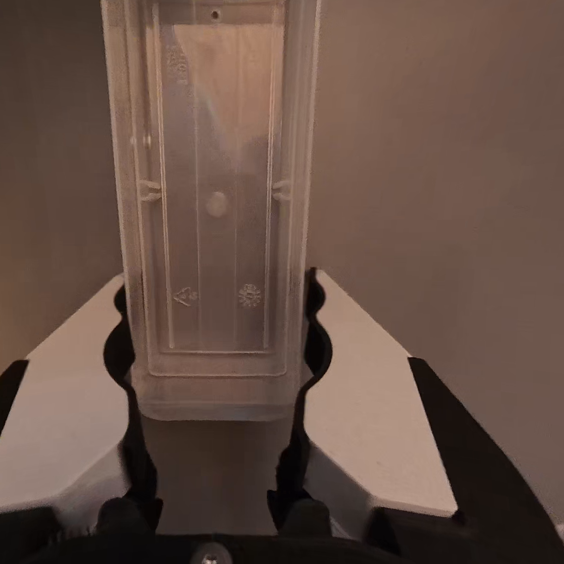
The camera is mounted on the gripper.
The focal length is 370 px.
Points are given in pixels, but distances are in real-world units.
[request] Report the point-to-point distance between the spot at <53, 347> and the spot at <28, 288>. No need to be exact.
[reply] It's about 3 inches.
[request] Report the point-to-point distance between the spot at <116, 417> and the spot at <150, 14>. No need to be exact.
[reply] It's about 5 inches.
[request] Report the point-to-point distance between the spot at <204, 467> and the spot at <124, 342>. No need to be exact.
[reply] It's about 4 inches.
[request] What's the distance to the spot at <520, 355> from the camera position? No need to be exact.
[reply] 7 inches or so.
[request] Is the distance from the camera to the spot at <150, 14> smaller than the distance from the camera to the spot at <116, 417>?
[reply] No.
